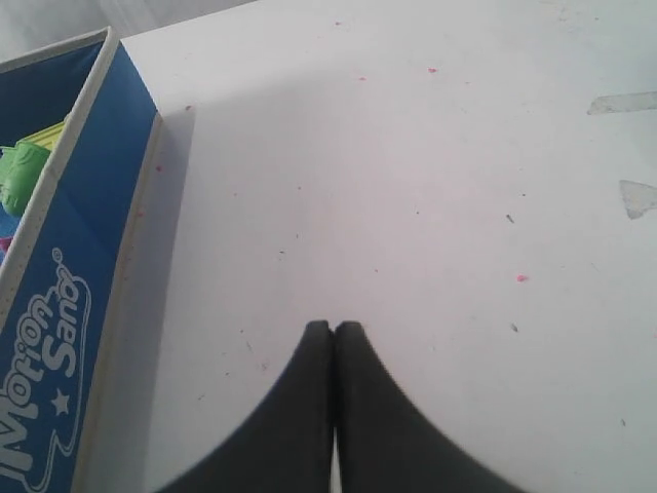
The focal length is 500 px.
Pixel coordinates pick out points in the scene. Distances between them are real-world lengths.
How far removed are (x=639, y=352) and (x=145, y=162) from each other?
35.5 centimetres

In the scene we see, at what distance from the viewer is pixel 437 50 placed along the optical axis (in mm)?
446

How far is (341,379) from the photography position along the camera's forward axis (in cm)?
9.0

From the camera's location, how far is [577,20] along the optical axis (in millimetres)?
431

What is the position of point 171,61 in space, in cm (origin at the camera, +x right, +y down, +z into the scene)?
(-17.3, -18.1, 56.9)

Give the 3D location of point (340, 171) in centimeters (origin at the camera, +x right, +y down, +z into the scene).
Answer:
(1.0, -3.7, 35.8)

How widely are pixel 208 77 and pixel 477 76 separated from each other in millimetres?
264

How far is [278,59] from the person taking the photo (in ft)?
1.666

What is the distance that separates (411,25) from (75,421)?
43.4cm

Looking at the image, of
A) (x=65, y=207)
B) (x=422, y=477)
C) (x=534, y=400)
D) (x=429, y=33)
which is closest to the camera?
(x=422, y=477)

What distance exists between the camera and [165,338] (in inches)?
11.38

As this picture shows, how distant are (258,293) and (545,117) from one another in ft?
0.743

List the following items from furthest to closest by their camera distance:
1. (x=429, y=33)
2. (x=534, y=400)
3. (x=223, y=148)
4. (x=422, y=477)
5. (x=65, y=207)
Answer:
(x=429, y=33)
(x=223, y=148)
(x=65, y=207)
(x=534, y=400)
(x=422, y=477)

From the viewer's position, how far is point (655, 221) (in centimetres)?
27.1

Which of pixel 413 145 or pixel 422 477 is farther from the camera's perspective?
pixel 413 145

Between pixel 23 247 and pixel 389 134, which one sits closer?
pixel 23 247

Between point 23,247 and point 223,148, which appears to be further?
point 223,148

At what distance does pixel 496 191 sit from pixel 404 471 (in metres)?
0.271

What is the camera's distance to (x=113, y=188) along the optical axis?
34.8cm

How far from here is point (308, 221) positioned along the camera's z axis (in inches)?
12.96

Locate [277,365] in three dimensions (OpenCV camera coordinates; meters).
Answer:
(-0.025, 0.073, 0.261)

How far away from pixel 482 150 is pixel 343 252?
0.399 ft

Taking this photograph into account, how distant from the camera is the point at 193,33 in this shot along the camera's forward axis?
0.621m
